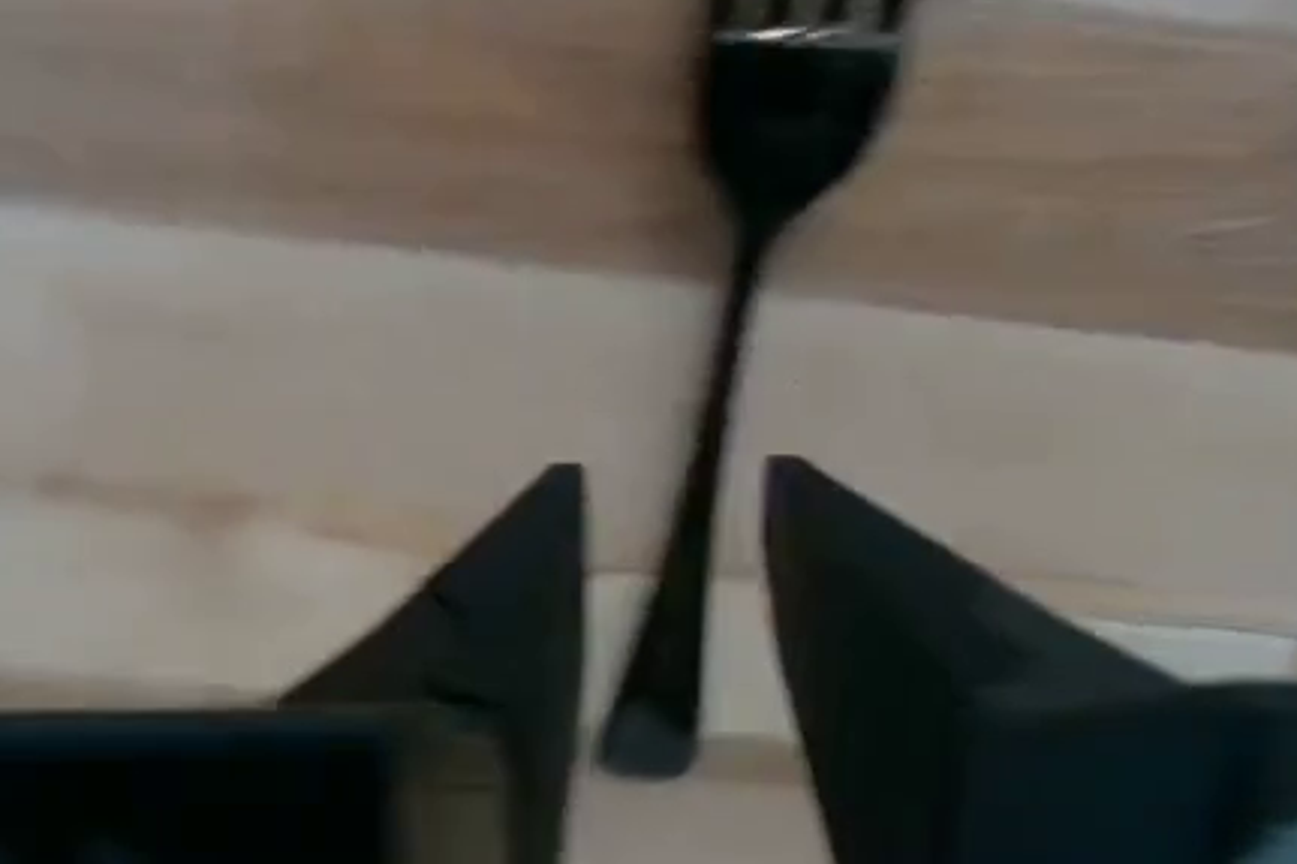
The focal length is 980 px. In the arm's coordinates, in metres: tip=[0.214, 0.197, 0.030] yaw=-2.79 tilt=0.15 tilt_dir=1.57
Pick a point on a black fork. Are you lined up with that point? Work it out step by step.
Black fork: pixel (762, 188)
Spot straight below the gripper: (671, 330)
Gap right in the picture ≈ 0.010 m
Gap up in the picture ≈ 0.023 m
Picture right, in the arm's axes = (cos(yaw), sin(yaw)) = (cos(-2.79), sin(-2.79)) = (-0.939, -0.344)
Picture up, in the arm's axes = (-sin(yaw), cos(yaw)) = (0.344, -0.939)
Move = gap right * picture right + gap up * picture up = 0.010 * (-0.939, -0.344) + 0.023 * (0.344, -0.939) = (-0.001, -0.025) m
Target = tip + move = (0.214, 0.197) + (-0.001, -0.025) = (0.213, 0.172) m
Distance to move = sqrt((-0.001)^2 + (-0.025)^2) = 0.025 m
Lined up (within 0.02 m)? 0.025 >= 0.02, so no
